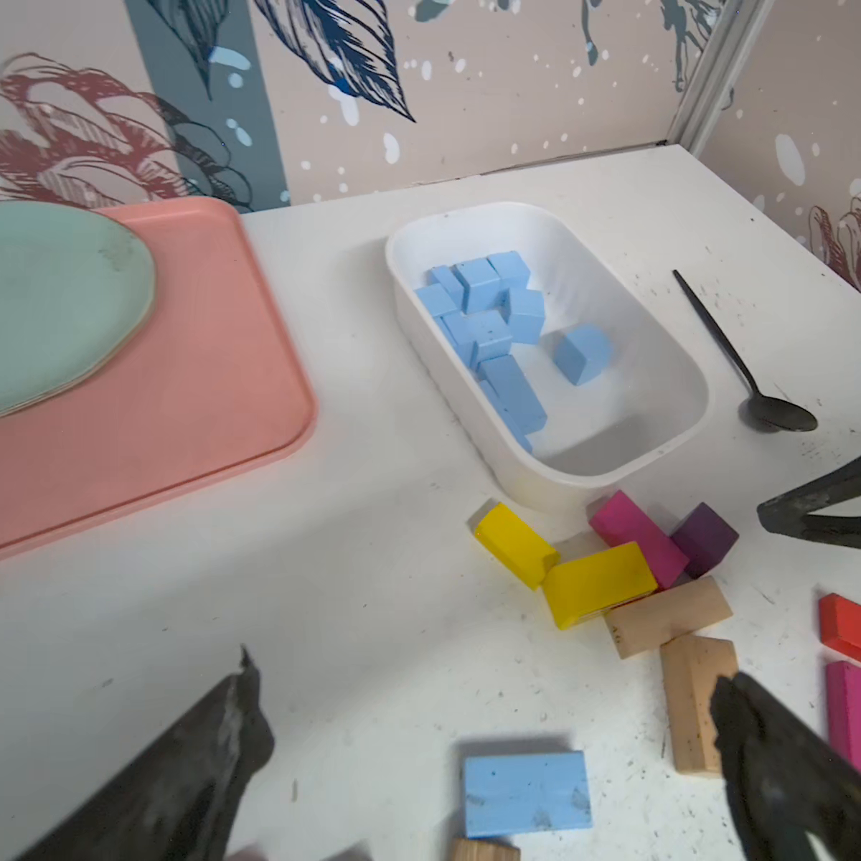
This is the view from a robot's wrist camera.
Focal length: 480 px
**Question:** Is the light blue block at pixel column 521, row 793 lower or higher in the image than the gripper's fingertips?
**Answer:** Lower.

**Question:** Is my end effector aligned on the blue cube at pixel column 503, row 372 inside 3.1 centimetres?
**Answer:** No.

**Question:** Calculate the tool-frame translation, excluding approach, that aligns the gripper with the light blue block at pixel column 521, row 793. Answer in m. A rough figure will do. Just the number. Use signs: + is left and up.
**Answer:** (-0.02, -0.16)

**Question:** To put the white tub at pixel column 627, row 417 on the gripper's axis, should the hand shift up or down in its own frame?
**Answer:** down

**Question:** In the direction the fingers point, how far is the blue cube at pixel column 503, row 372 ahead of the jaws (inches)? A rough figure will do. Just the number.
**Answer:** 11

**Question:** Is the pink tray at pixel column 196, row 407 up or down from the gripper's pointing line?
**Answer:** down

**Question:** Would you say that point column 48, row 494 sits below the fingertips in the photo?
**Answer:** No.

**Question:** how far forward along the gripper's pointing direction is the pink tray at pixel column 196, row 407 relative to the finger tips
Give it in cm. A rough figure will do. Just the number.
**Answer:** 23

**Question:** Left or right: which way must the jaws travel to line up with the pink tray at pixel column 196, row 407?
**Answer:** left

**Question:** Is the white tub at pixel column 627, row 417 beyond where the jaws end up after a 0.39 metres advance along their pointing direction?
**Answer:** No.

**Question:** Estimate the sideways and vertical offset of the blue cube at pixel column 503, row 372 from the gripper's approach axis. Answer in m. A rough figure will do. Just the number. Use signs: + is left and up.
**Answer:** (-0.02, -0.05)

